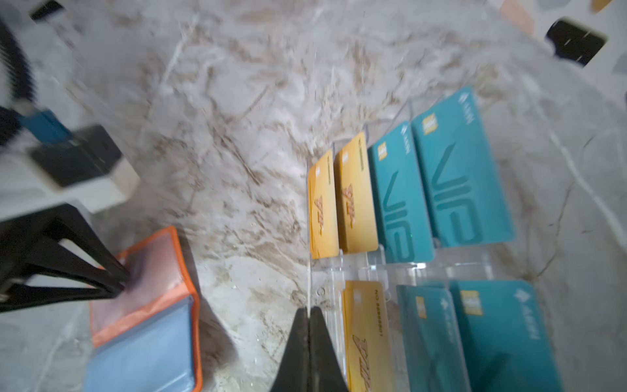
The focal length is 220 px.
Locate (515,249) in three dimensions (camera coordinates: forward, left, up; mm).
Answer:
(204, -191, -48)

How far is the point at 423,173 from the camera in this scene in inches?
5.81

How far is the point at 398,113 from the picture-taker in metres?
0.242

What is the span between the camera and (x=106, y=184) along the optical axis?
149mm

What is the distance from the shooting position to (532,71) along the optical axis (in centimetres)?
25.8

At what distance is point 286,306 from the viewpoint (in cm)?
20.5

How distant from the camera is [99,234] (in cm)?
24.3

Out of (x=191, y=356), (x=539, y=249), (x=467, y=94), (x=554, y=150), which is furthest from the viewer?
(x=554, y=150)

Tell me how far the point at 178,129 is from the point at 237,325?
0.733ft

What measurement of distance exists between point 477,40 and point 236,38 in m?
0.319

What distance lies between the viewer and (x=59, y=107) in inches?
11.90

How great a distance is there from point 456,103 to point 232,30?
1.046ft

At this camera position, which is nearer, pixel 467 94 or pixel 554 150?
pixel 467 94

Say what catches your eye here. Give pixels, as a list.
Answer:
- clear rack (400, 268)

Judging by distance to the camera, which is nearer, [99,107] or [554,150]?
[554,150]

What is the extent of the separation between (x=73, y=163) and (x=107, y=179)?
1.8 centimetres

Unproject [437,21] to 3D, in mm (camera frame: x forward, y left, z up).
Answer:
(291, -169, 214)

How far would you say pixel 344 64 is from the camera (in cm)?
28.3
